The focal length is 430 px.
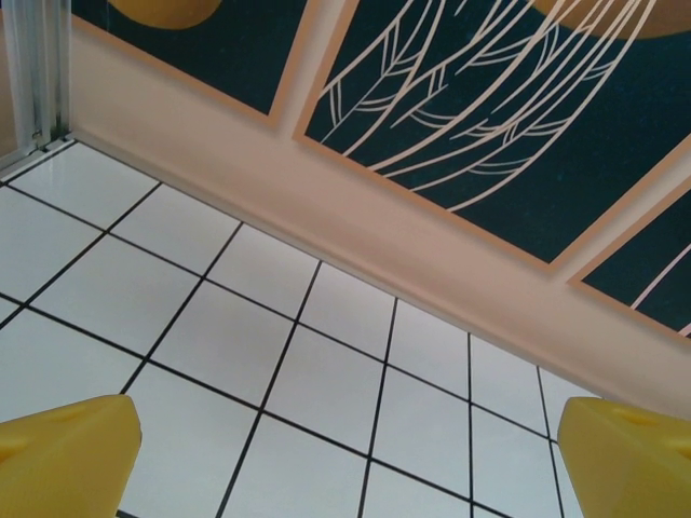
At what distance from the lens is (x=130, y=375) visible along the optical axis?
0.322 metres

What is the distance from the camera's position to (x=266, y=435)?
0.334 meters

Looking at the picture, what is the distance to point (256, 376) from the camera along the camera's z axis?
0.365 m

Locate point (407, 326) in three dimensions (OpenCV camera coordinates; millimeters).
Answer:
(73, 74, 483)

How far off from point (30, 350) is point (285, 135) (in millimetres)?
298

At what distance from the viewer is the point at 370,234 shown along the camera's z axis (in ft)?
1.664

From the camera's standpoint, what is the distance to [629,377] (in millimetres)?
554

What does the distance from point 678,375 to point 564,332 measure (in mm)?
157

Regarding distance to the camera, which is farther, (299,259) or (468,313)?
(468,313)

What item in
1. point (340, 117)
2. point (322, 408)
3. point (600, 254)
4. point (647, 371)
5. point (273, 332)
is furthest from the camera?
point (647, 371)

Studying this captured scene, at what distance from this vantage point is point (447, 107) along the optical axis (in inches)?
15.79

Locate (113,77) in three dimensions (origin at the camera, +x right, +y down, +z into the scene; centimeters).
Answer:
(-24.7, -19.9, 45.6)

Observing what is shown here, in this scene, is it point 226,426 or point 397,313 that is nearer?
point 226,426

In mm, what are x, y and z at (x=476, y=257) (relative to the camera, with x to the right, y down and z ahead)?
(154, -5, 494)

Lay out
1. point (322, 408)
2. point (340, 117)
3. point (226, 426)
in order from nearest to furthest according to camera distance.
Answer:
1. point (226, 426)
2. point (322, 408)
3. point (340, 117)

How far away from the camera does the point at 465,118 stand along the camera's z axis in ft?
1.324

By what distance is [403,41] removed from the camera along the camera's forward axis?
37.5 cm

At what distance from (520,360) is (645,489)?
49.3 cm

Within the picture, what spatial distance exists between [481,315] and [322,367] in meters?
0.243

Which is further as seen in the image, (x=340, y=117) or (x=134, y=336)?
(x=340, y=117)

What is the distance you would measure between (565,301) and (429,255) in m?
0.171

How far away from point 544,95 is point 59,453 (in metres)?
0.421

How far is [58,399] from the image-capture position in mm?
292
